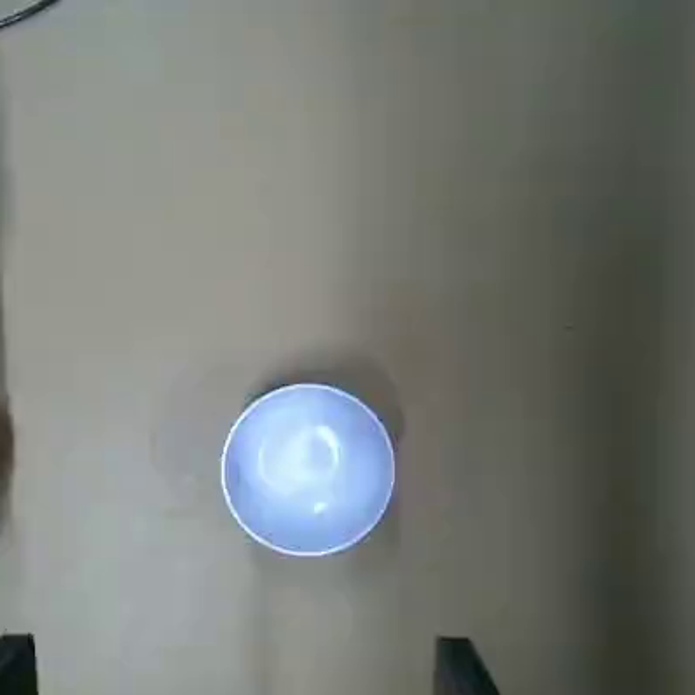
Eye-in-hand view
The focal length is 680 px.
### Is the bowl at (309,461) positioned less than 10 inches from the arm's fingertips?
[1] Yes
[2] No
[2] No

